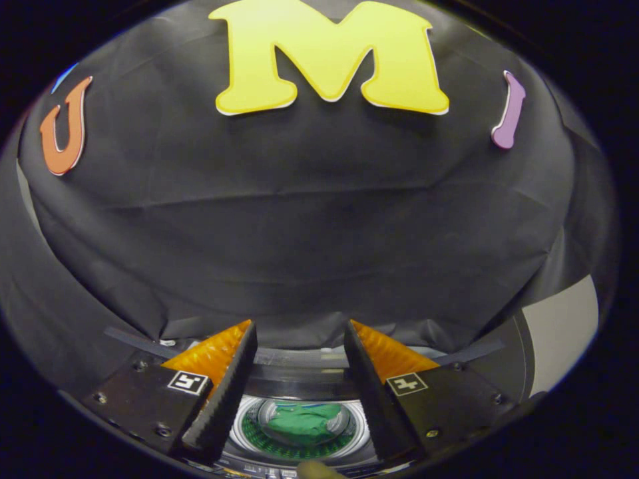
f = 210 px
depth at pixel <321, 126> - 279mm
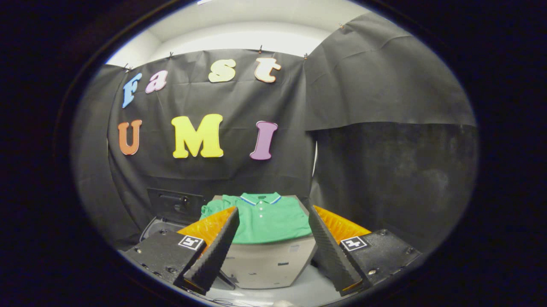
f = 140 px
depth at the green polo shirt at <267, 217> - 393mm
